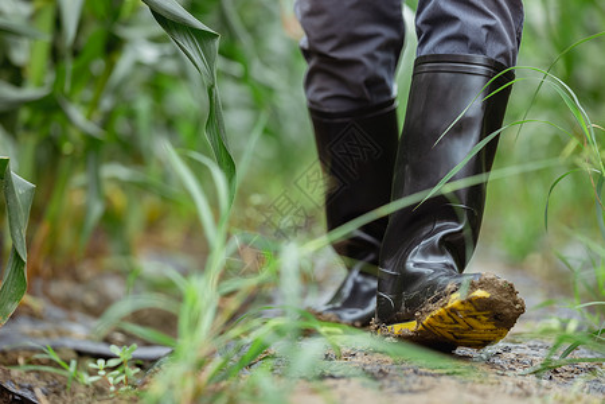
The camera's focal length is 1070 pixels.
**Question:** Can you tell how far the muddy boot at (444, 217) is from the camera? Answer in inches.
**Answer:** Roughly 57.7 inches.

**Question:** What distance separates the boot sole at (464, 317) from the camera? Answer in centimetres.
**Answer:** Roughly 129.6 centimetres.

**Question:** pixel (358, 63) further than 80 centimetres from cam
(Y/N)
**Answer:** Y.

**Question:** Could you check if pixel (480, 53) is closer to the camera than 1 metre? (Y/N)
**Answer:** N.

